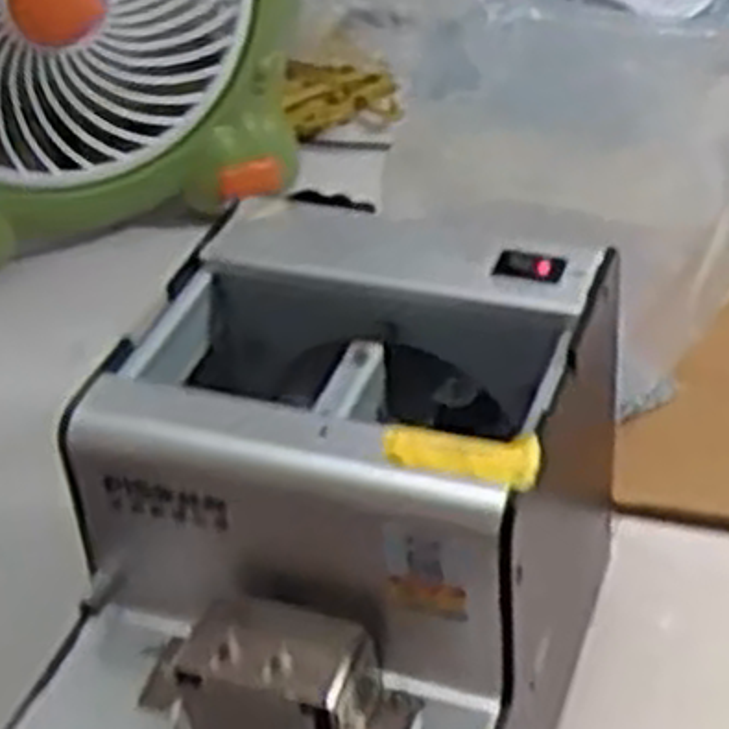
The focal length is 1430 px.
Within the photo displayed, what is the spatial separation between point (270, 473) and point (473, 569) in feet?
0.185

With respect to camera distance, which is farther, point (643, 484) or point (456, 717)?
point (643, 484)

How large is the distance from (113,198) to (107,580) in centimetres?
30.6

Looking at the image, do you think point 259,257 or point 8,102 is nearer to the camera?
point 259,257

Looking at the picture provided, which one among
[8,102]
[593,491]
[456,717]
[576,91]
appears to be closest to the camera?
[456,717]

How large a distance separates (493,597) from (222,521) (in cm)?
7.4

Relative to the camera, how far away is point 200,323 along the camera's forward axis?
1.433ft

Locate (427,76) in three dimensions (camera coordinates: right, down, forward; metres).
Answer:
(0.037, -0.169, 0.831)

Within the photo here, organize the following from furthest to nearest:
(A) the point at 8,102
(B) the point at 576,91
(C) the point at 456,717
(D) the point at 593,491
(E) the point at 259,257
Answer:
1. (B) the point at 576,91
2. (A) the point at 8,102
3. (D) the point at 593,491
4. (E) the point at 259,257
5. (C) the point at 456,717

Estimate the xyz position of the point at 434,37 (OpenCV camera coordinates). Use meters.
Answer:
(0.041, -0.192, 0.830)

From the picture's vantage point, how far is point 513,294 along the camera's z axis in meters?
0.413

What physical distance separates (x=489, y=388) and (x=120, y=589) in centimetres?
12.5

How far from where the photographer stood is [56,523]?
58.4 centimetres

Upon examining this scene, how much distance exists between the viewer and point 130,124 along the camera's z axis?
0.671 m

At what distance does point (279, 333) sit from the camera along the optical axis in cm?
44.9

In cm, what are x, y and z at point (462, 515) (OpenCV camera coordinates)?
(2.4, 3.7, 35.2)

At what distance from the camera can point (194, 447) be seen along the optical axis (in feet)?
1.232

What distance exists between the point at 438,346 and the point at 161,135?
0.943 feet

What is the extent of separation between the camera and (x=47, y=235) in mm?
675

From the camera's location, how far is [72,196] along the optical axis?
26.33 inches

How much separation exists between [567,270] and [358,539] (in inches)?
4.12

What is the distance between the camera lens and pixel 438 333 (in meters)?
0.427
